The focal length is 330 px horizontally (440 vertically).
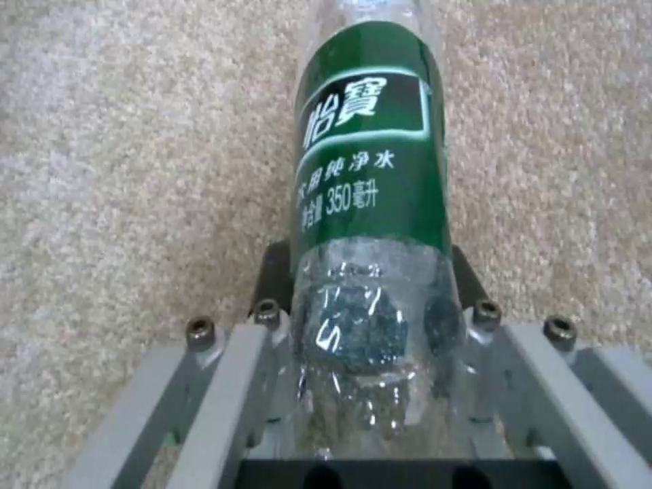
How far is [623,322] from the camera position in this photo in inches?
5.26

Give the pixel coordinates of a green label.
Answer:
(371,170)

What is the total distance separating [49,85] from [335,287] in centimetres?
17.7

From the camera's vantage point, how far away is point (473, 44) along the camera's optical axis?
0.594ft

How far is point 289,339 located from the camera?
0.294ft

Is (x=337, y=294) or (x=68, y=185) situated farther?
(x=68, y=185)

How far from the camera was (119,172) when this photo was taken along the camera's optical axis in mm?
151

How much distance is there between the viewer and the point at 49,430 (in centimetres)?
11.7

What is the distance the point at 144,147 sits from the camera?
0.512 feet

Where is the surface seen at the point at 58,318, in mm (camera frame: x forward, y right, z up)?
(129, -105, -21)

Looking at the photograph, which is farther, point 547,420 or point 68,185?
point 68,185

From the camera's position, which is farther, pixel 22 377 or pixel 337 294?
pixel 22 377

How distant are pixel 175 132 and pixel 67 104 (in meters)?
0.057

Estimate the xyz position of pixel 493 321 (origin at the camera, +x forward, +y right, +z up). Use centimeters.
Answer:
(8.9, 4.5, -1.5)

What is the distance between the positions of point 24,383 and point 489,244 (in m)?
0.187

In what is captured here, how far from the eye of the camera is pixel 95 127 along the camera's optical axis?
15.9cm

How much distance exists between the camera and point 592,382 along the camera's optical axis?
2.97 inches

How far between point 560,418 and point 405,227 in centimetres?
4.5
